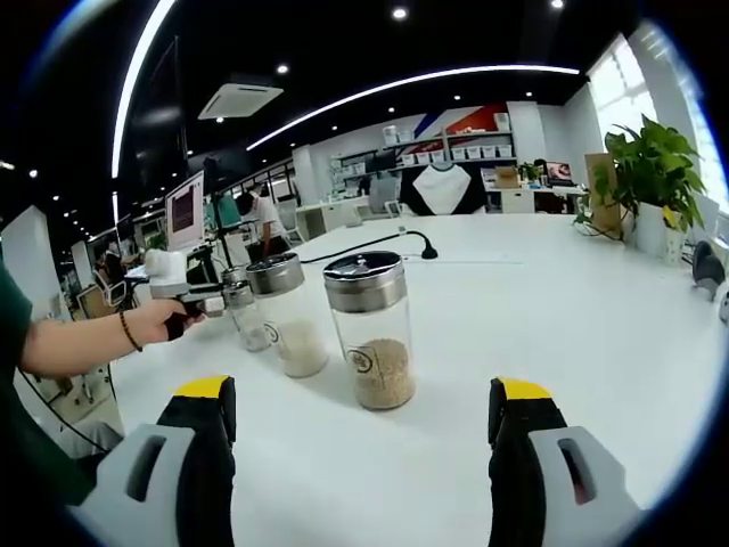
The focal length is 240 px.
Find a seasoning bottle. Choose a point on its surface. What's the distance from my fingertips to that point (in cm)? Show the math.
Where the fingertips would meet: pixel (382, 371), depth ≈ 12.8 cm
Seasoning bottle: pixel (366, 285), depth ≈ 14.1 cm
Ahead = object depth - fingertip depth = 14.1 - 12.8 = 1.3 cm
Right of the fingertips ≈ -0.9 cm
Down from the fingertips ≈ -4.8 cm
Total distance = √(ahead² + right² + down²) = √(1.3² + (-0.9)² + (-4.8)²) = 5.1 cm
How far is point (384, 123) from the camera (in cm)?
475.6
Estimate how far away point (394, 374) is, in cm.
16.4
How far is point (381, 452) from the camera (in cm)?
13.7
